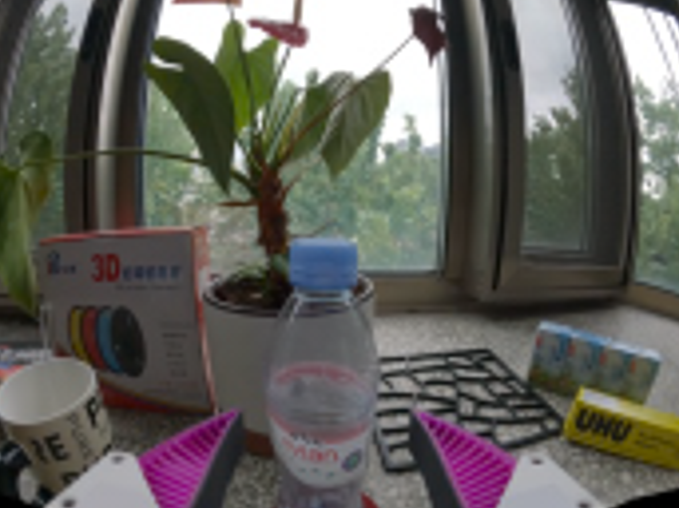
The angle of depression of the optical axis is 11 degrees.
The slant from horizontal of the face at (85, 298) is 89 degrees.
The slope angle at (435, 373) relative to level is 1 degree.
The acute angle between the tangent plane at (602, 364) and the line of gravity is 4 degrees.
